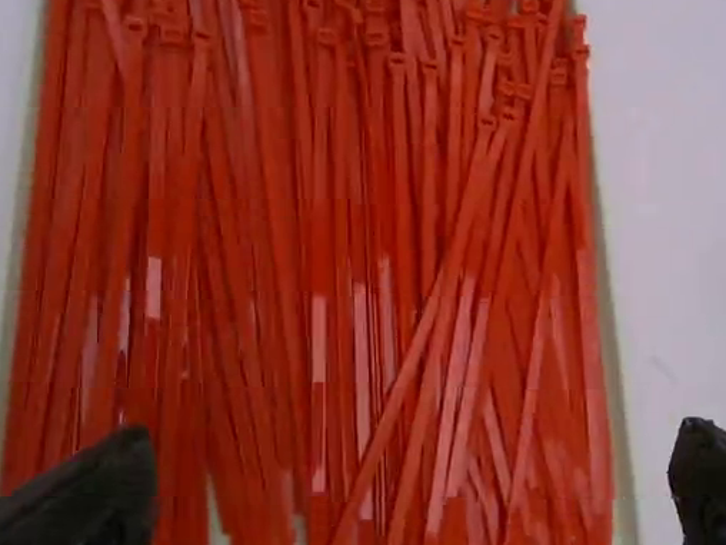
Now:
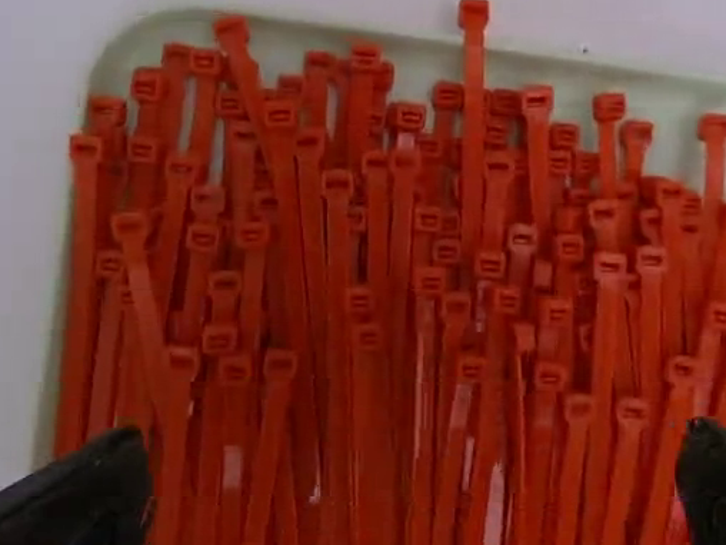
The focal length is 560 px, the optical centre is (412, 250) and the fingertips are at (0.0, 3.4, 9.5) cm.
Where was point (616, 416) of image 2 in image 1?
[421, 66]
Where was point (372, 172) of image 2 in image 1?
out of view
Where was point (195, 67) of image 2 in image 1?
out of view
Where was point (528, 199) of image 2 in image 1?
out of view
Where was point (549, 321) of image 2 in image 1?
[371, 13]
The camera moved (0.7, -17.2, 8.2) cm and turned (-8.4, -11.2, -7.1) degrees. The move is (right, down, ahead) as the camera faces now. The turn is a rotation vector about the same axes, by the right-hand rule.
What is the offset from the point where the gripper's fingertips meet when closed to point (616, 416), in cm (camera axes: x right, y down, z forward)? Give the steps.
Match in image 1: (421, 66)
Lens distortion: small
Without the rotation = (421, 66) rotated by (8.4, 11.2, 7.1) degrees = (567, -27)
Shift in y = -27 − 416 = -443 px
Pixels from centre = -27 − 250 = -277 px
Depth = (focal length × move down − pixels from centre × move ahead) / shift = (560 × (-17.2) − (-277) × 8.2) / (-443) = (-9632 − (-2271.4)) / (-443) = -7360.6 / (-443) = 16.6 cm
Right of the camera = (x − centre x) × depth / focal length = (616 − 412) × 16.6 / 560 = 6.0 cm
Down from the camera = (y − centre y) × depth / focal length = (416 − 250) × 16.6 / 560 = 4.9 cm
Offset = (right, down, depth) − fingertips = (6.0, 4.9, 16.6) − (0.0, 3.4, 9.5) = (6.0, 1.5, 7.1) cm
Between the fingers? no
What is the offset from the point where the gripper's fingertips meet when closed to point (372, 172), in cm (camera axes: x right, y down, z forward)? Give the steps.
Match in image 1: out of view, so can't triangulate
Depth by eye ≈ 16.8 cm
Right of the camera = (x − centre x) × depth / focal length = (372 − 412) × 16.8 / 560 = -1.2 cm
Down from the camera = (y − centre y) × depth / focal length = (172 − 250) × 16.8 / 560 = -2.3 cm
Offset = (right, down, depth) − fingertips = (-1.2, -2.3, 16.8) − (0.0, 3.4, 9.5) = (-1.2, -5.7, 7.3) cm
Between the fingers? no
